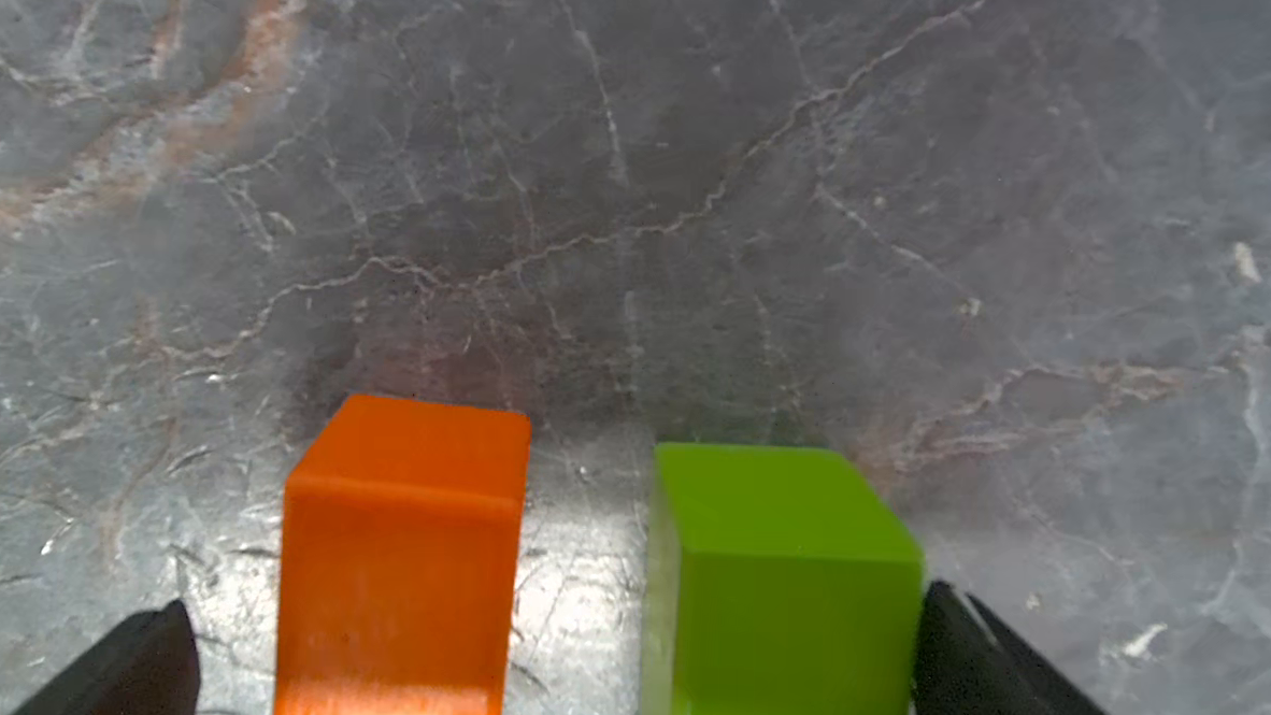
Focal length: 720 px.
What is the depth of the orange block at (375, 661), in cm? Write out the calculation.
Actual span: about 2.9 cm
Edge pixels: (277, 651), (506, 675)
Span in the image = sqrt((506 - 277)^2 + (675 - 651)^2) = 230 px
Distance = focal length * actual span / span in the image = 720 * 2.9 / 230 = 9.1 cm
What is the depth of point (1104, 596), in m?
0.122
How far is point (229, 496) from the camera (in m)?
0.123
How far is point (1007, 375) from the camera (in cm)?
11.7
